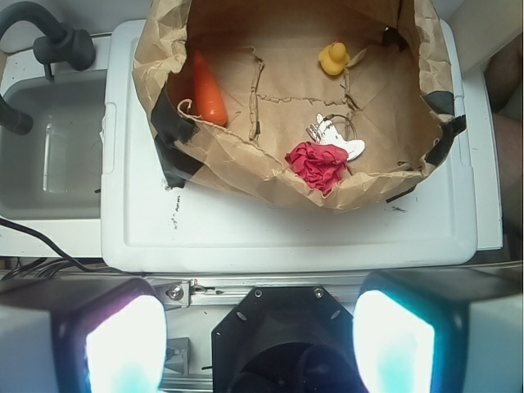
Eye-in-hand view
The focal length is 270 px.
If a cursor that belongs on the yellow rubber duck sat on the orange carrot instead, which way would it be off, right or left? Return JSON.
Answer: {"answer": "left"}
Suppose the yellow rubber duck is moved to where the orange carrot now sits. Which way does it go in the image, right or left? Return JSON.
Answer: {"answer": "left"}
